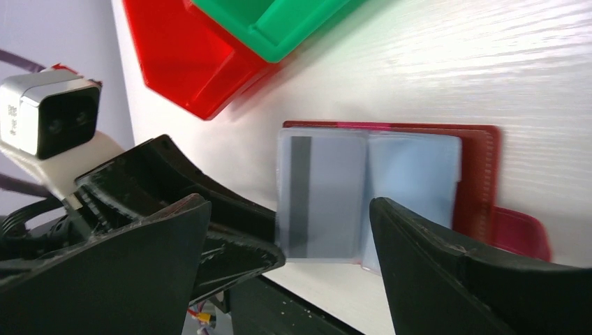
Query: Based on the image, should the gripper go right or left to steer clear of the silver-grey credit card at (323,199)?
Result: left
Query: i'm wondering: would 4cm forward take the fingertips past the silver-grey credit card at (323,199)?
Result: yep
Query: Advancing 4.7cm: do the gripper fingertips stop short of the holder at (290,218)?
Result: nope
